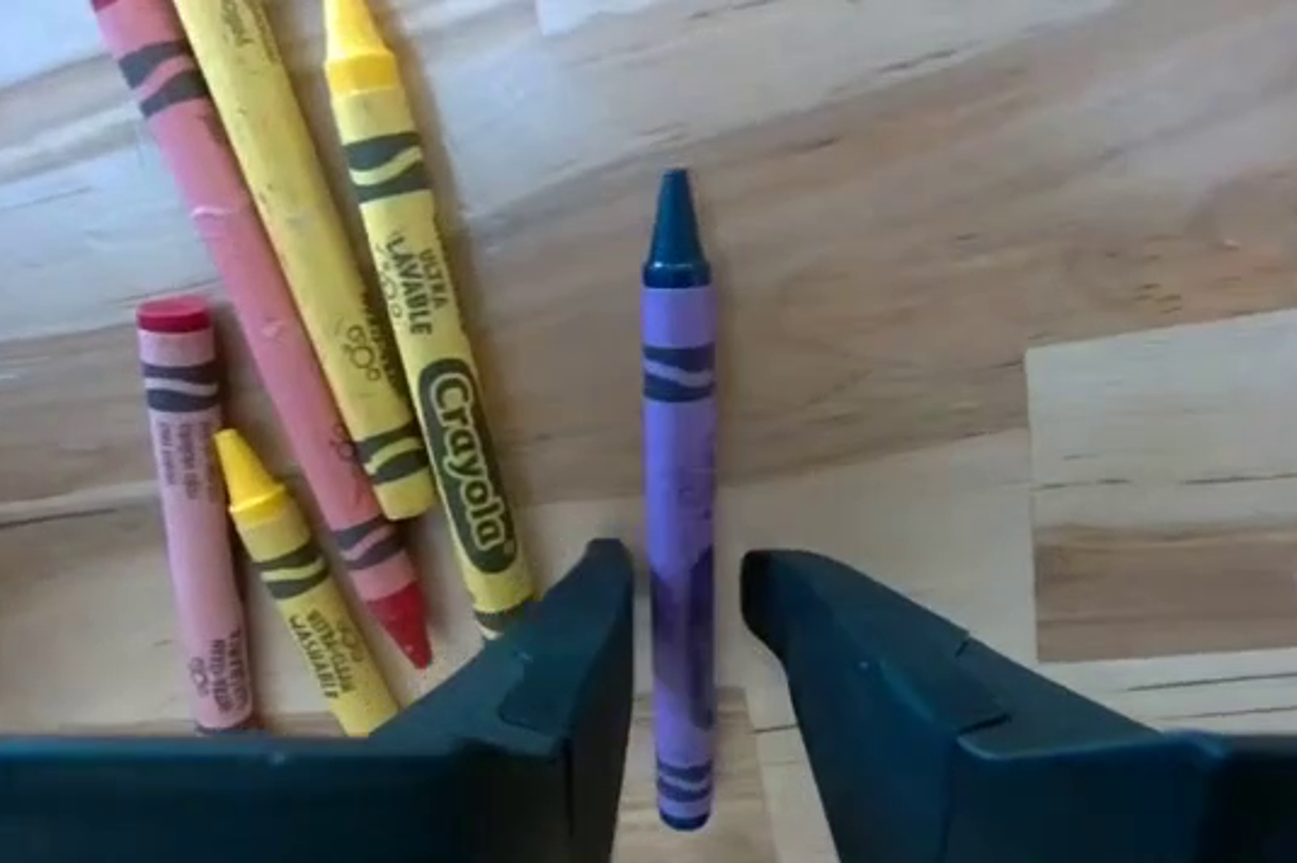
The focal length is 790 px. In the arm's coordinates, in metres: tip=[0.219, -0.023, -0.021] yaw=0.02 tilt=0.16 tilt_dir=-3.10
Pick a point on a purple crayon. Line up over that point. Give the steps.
Purple crayon: at (680, 461)
Spot straight below the gripper: (718, 579)
Error right in the image ≈ -0.005 m
Error up in the image ≈ 0.021 m
Image right, in the arm's axes = (cos(yaw), sin(yaw)) = (cos(0.02), sin(0.02)) = (1.000, 0.020)
Image up, in the arm's axes = (-sin(yaw), cos(yaw)) = (-0.020, 1.000)
Move = error right × image right + error up × image up = -0.005 × (1.000, 0.020) + 0.021 × (-0.020, 1.000) = (-0.005, 0.021) m
New position = tip + move = (0.219, -0.023) + (-0.005, 0.021) = (0.214, -0.002) m
Distance to move = √((-0.005)² + 0.021²) = 0.022 m
Lined up before moving (within 0.02 m)? 0.022 ≥ 0.02, so no
